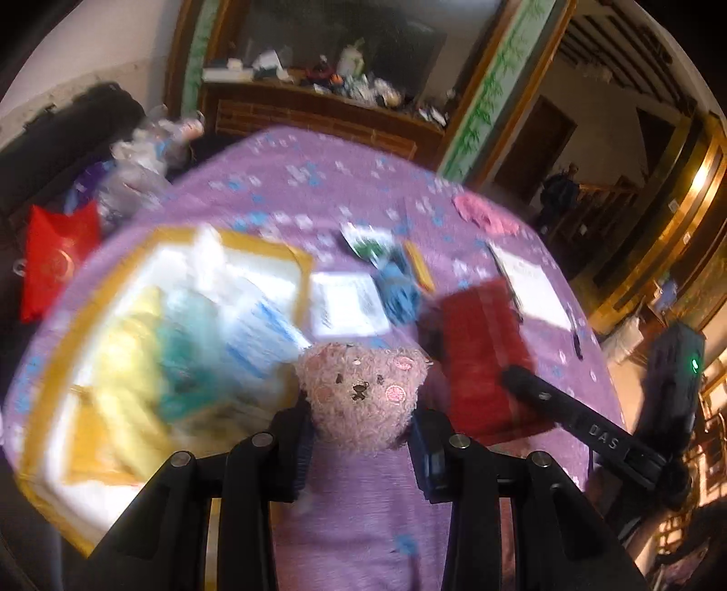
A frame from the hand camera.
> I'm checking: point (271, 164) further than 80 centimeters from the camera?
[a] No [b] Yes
a
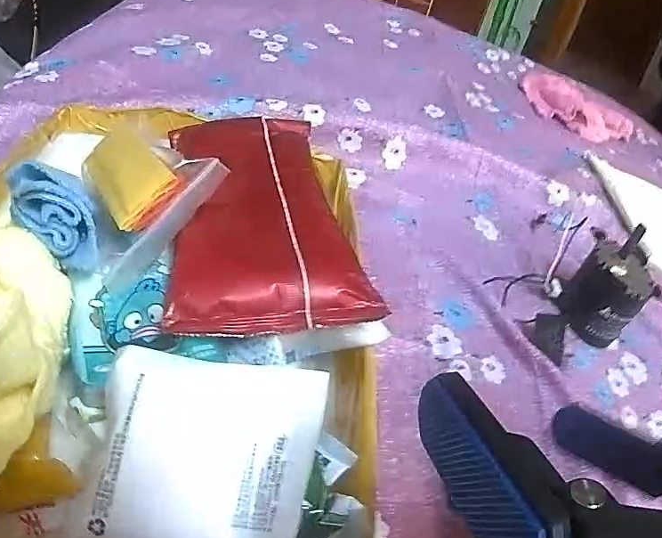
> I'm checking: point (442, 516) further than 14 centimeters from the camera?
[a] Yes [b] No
a
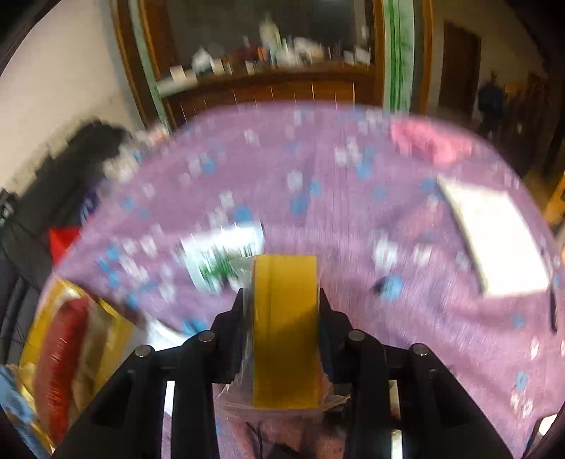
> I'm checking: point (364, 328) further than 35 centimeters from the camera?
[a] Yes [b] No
b
